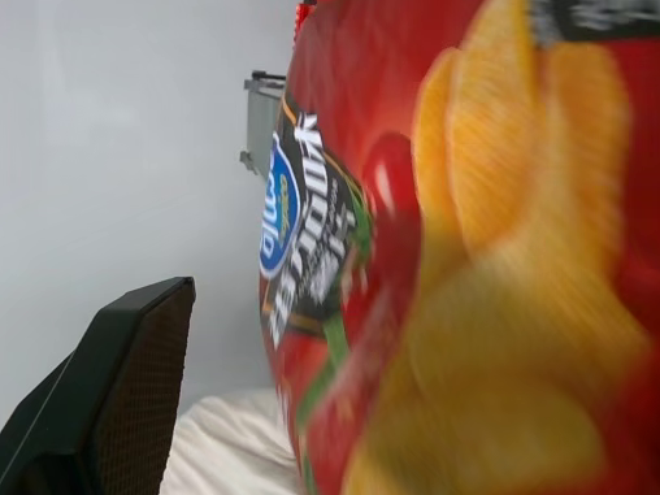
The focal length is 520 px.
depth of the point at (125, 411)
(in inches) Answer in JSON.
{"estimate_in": 2.7}
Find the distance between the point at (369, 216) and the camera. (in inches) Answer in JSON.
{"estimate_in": 5.1}
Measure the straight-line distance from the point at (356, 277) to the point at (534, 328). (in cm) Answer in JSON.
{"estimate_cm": 6.1}
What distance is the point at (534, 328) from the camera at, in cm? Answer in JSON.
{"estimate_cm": 7.9}
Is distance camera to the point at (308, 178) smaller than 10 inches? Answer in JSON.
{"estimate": true}
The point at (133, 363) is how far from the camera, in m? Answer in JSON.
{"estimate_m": 0.072}
